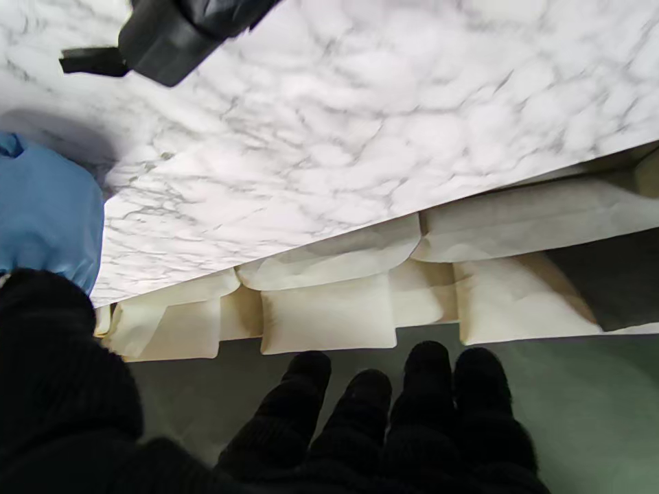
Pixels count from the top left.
Which is the far one, pixel <82, 202> or pixel <607, 253>? Pixel <607, 253>.
Which one is closer to the lens, pixel <397, 69> or pixel <217, 148>, in this image? Pixel <397, 69>.
Pixel <652, 79> vs pixel <163, 332>, which is nearer the lens? Pixel <652, 79>.
